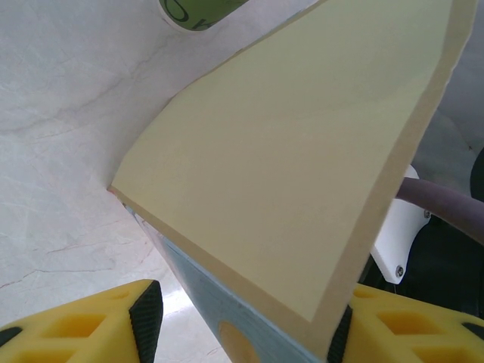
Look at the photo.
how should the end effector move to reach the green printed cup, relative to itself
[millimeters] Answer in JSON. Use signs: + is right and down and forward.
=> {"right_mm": -39, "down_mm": -91, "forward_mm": 231}
